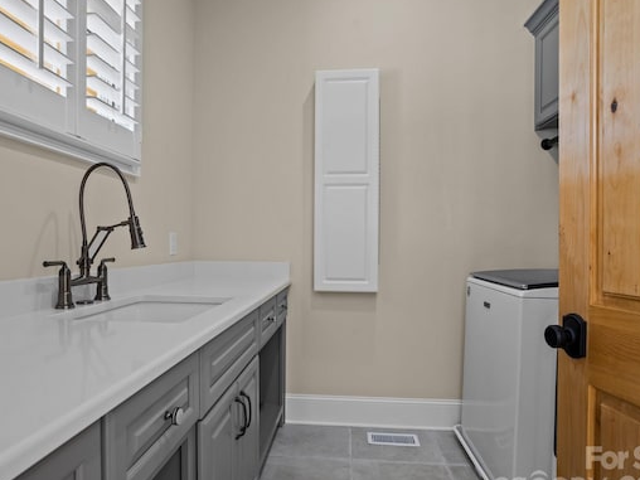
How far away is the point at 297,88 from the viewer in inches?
90.7

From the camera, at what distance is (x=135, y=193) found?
1.73m

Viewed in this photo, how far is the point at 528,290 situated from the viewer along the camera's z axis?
1485 millimetres

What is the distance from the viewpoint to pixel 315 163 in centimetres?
221

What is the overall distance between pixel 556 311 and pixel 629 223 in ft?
3.01

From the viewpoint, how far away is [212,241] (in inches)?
92.1

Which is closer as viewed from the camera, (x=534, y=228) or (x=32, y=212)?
(x=32, y=212)

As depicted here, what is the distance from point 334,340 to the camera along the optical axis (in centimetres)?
227

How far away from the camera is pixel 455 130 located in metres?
2.24

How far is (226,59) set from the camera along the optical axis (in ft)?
7.69

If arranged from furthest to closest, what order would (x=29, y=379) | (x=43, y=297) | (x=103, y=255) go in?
1. (x=103, y=255)
2. (x=43, y=297)
3. (x=29, y=379)

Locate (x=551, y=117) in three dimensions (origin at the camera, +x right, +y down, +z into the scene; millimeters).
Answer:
(1175, -620, 1955)

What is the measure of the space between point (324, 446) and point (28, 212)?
1.73m

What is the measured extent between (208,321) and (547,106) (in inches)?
78.6

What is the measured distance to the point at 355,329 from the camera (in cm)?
226

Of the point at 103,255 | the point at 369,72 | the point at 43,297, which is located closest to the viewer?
the point at 43,297

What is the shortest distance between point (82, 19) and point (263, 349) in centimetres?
163

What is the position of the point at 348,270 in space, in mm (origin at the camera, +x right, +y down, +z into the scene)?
(164, 179, 2191)

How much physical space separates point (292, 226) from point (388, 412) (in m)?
1.26

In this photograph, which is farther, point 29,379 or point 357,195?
point 357,195

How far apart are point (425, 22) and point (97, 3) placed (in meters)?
1.73

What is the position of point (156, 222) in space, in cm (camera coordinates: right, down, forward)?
(-84, -9, 192)

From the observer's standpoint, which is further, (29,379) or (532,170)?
(532,170)
